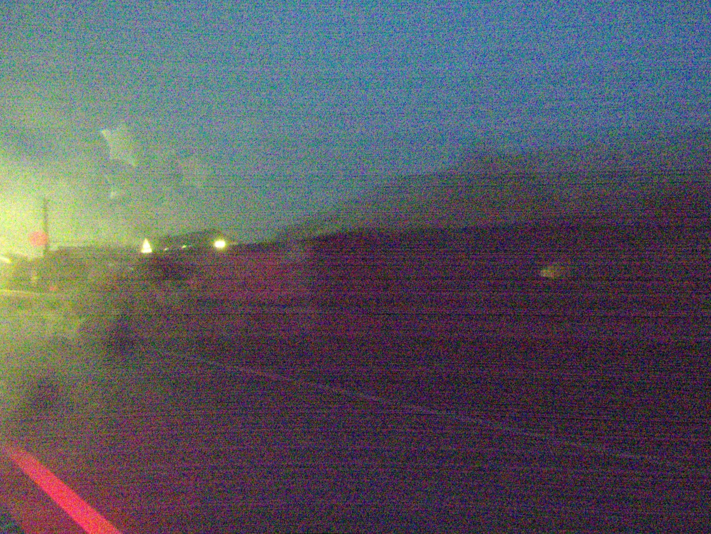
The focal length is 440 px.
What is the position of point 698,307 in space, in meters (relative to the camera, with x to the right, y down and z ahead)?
(3.88, 0.45, 5.32)

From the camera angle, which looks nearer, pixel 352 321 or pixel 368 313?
pixel 352 321

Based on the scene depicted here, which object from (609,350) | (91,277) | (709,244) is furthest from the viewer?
(91,277)

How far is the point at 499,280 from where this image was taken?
6.67 metres

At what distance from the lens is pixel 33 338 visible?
33.5 ft

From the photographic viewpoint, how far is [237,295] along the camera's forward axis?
10.5 m

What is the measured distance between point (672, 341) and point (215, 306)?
360 inches

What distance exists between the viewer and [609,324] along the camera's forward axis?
584 centimetres

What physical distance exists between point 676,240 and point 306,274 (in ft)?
19.6

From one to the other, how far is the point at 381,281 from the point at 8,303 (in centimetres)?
2342

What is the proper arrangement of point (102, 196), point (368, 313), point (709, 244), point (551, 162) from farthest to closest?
1. point (368, 313)
2. point (551, 162)
3. point (709, 244)
4. point (102, 196)

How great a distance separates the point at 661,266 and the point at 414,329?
9.83ft

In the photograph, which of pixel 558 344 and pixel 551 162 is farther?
pixel 551 162

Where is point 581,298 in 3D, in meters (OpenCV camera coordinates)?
(2.94, 0.40, 6.03)

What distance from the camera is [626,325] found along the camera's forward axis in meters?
5.75

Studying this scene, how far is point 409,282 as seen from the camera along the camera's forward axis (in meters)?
7.56

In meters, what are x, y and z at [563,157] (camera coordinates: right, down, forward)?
(2.70, -1.38, 5.97)

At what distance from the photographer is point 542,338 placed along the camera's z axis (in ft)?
17.4

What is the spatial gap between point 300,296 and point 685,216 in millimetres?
6290

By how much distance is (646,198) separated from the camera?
5.69m

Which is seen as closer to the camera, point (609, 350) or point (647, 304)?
point (609, 350)

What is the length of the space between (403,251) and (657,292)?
355 cm

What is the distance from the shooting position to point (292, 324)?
308 inches
